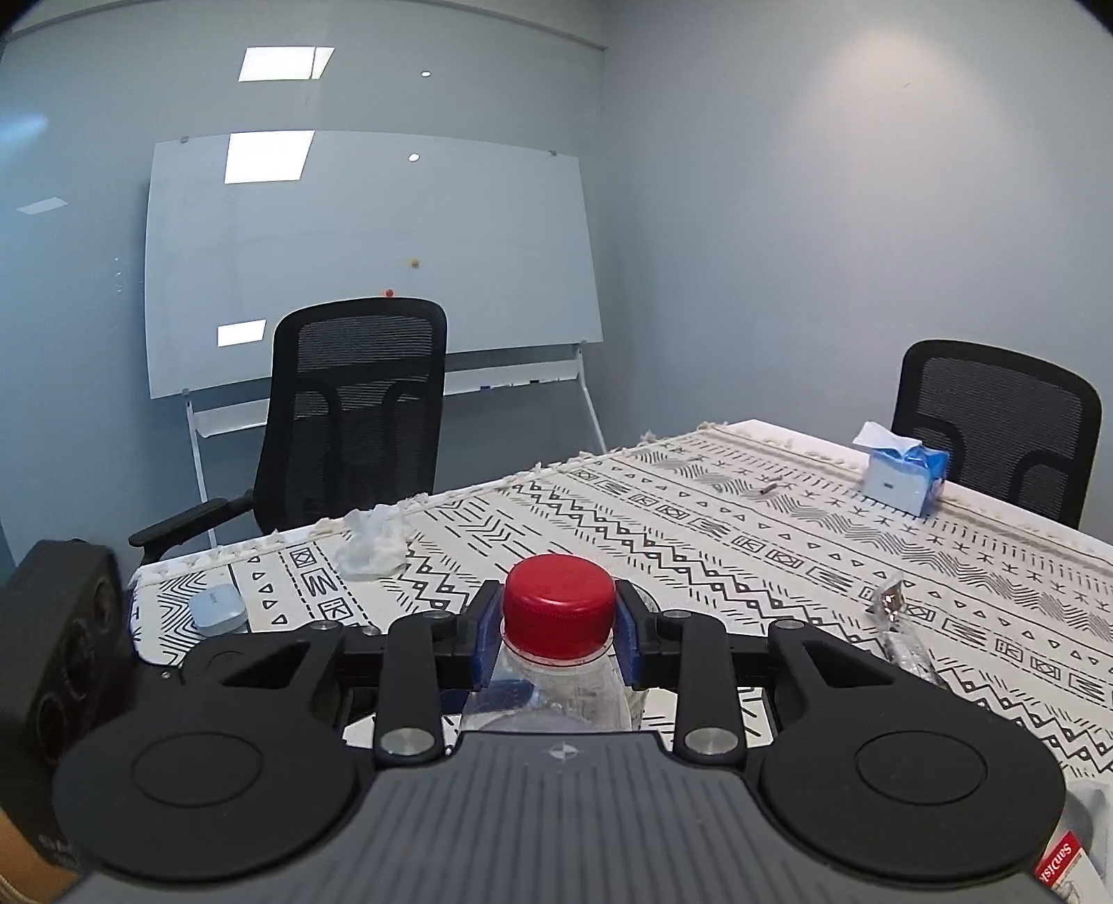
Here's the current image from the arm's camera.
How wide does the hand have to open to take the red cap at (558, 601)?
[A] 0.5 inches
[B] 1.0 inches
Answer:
[B] 1.0 inches
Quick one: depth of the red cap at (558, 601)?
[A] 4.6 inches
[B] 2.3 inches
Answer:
[A] 4.6 inches
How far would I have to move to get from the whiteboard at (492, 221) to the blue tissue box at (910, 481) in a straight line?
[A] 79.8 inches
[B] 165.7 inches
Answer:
[A] 79.8 inches
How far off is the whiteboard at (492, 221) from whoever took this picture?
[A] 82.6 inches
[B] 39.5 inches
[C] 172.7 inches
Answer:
[A] 82.6 inches
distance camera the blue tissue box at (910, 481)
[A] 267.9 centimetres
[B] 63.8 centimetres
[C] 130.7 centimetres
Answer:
[B] 63.8 centimetres
